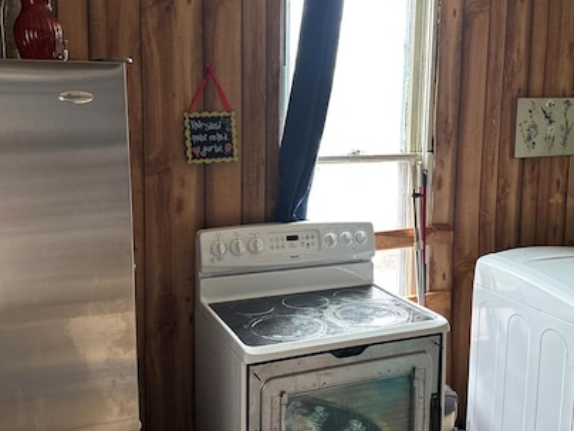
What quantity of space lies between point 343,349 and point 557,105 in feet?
6.02

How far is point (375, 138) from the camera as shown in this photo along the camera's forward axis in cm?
287

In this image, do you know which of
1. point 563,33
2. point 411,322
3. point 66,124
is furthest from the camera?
point 563,33

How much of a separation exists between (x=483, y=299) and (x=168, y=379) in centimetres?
133

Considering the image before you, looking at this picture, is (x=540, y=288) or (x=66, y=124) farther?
(x=540, y=288)

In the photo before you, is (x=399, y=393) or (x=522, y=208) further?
(x=522, y=208)

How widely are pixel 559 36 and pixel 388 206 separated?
119cm

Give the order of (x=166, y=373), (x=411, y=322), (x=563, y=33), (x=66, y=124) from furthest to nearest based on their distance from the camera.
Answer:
(x=563, y=33)
(x=166, y=373)
(x=411, y=322)
(x=66, y=124)

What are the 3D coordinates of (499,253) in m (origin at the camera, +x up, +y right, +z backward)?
(-0.17, 0.94, -2.85)

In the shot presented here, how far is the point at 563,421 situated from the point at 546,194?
121 centimetres

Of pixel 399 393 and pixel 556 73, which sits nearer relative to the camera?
pixel 399 393

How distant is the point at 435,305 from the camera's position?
302cm

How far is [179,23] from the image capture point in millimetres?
2352

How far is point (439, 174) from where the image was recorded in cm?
292

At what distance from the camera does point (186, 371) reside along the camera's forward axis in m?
2.58

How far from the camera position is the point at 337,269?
2.59 m

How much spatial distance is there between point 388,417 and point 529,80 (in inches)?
69.3

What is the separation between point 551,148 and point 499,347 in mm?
1056

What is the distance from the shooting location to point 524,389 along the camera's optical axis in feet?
8.47

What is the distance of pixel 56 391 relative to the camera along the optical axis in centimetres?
180

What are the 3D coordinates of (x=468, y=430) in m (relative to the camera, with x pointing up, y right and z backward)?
(-0.97, 0.82, -2.97)

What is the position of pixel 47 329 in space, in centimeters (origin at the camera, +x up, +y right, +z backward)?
(-29, -61, -176)

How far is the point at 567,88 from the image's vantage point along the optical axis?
10.3 feet
